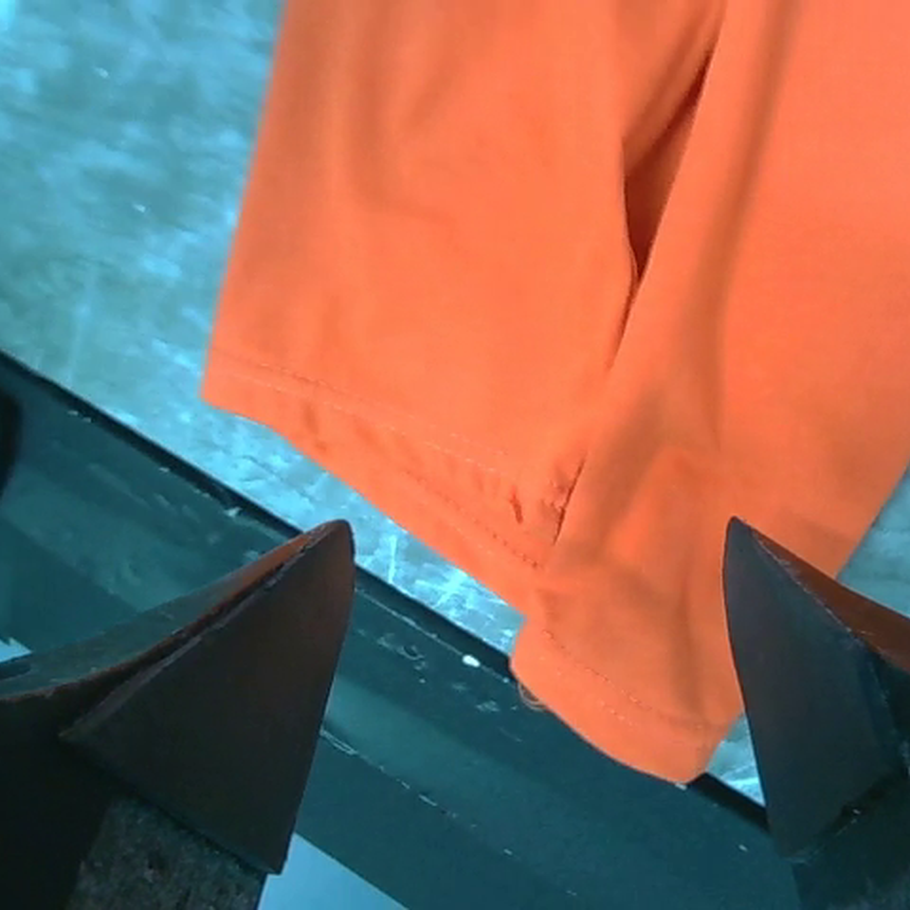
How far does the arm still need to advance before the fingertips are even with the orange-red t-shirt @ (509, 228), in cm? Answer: about 10.3 cm
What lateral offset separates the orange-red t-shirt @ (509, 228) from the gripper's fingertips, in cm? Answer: 1.0 cm to the left
